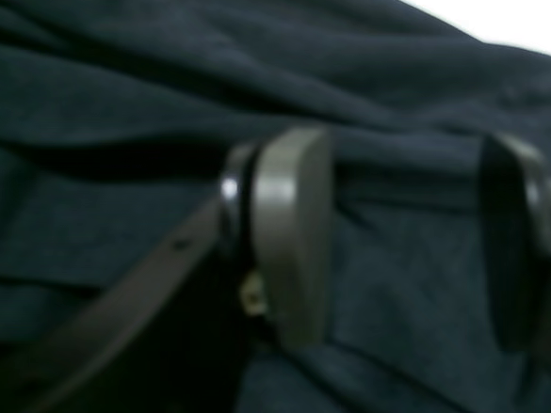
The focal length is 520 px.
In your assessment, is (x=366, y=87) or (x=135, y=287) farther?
(x=366, y=87)

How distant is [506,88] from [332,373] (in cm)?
10.2

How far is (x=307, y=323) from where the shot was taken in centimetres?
9.3

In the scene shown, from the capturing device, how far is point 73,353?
0.220ft

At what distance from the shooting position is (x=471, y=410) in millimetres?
151

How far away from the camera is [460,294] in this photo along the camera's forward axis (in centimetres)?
15.3

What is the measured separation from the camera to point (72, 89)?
15.3cm

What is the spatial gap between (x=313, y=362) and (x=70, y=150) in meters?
0.089

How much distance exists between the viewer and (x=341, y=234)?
15.5 centimetres

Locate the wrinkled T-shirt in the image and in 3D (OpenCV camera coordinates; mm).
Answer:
[82, 105], at (-49, -26, 152)

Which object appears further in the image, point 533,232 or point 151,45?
point 151,45

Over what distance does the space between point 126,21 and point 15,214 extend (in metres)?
0.059

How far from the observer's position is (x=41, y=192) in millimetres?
155

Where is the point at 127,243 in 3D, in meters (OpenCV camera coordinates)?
(-0.038, 0.010, 0.151)

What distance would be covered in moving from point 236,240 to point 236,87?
0.226 feet

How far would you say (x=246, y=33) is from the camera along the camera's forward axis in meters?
0.152

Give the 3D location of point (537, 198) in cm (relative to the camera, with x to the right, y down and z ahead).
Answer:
(4.4, -0.1, 7.9)
